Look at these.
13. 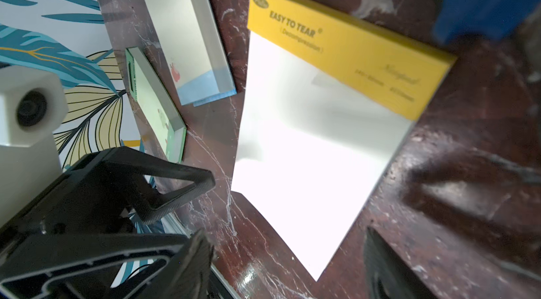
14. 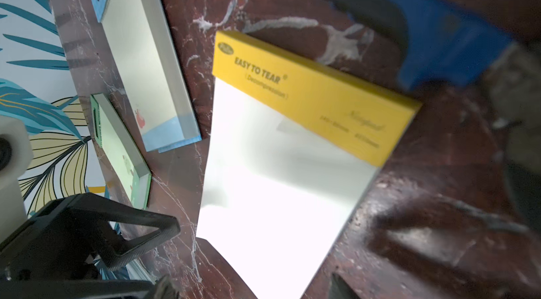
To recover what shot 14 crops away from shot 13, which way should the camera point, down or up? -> Down
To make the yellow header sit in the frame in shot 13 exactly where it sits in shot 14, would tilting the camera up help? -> Yes
